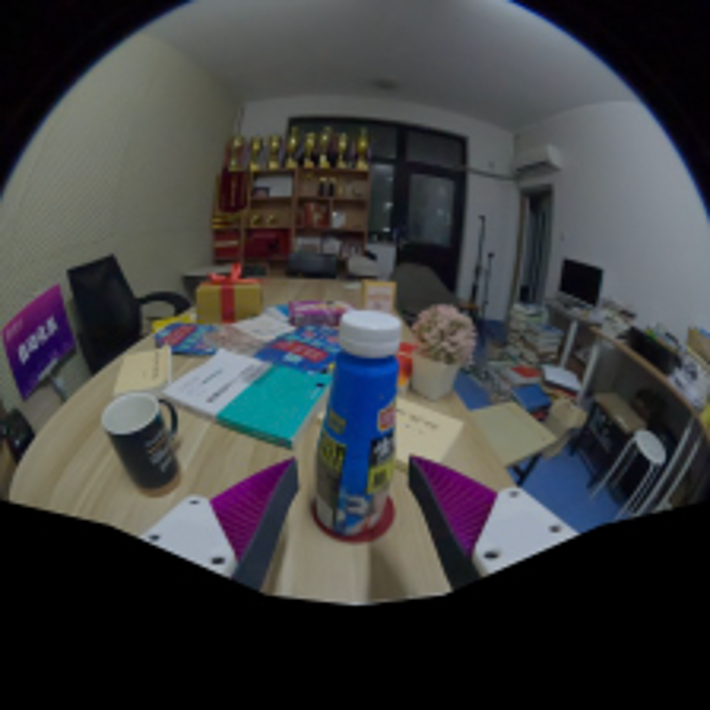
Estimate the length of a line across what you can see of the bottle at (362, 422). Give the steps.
Physical size ~ 4.8 cm
Edges: (323, 421), (393, 424)
Apparent size = sqrt((393 - 323)**2 + (424 - 421)**2) = 70 px
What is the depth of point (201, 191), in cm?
227.3
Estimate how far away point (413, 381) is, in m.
0.52
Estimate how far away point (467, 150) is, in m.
2.68
